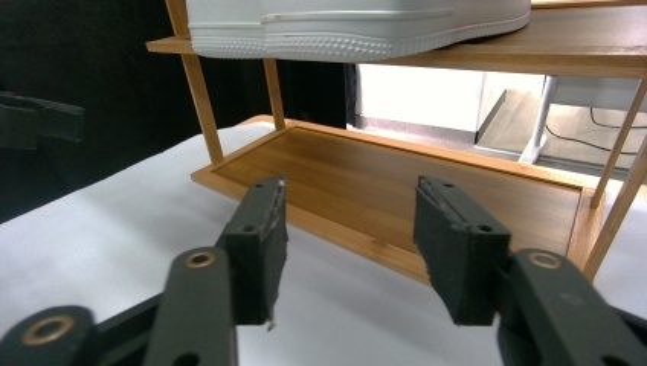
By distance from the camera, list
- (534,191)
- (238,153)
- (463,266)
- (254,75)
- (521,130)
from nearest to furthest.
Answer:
(463,266)
(534,191)
(238,153)
(254,75)
(521,130)

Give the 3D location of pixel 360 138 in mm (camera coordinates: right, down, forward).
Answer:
(60, -71, 527)

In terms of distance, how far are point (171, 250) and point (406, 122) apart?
1.904 meters

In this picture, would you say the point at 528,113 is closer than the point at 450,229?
No

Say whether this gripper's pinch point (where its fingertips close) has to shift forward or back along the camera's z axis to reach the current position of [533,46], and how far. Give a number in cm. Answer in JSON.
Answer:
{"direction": "forward", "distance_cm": 7.1}

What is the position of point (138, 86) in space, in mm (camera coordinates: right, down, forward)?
(-664, -347, 1185)

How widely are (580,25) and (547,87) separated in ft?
5.431

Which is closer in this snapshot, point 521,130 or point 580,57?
point 580,57

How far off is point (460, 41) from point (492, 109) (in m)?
2.107

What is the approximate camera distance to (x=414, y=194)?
0.389 metres

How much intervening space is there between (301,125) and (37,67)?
936 millimetres

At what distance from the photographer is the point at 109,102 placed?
1136mm

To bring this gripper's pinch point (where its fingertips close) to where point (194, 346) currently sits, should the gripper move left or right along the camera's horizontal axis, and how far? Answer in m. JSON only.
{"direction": "left", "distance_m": 0.027}

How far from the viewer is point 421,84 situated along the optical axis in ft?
6.238

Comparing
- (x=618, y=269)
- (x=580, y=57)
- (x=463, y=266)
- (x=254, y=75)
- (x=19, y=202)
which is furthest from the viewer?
(x=254, y=75)

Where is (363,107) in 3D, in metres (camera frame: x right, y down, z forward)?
(0.273, -0.499, 2.205)

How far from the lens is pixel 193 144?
58.8 cm

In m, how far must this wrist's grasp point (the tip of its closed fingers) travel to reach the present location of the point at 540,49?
0.142

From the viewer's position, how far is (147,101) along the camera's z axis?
1.225 m

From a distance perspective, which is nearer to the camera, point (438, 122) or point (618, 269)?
point (618, 269)

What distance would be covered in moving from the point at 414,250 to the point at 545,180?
0.198 m

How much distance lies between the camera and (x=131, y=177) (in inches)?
20.00

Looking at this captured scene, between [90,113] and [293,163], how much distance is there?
3.257 ft

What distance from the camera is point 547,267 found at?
0.064 meters

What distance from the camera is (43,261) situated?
362 mm

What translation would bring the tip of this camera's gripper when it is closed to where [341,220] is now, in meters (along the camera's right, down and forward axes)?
(0.011, 0.035, 0.251)

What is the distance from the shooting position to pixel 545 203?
0.350 meters
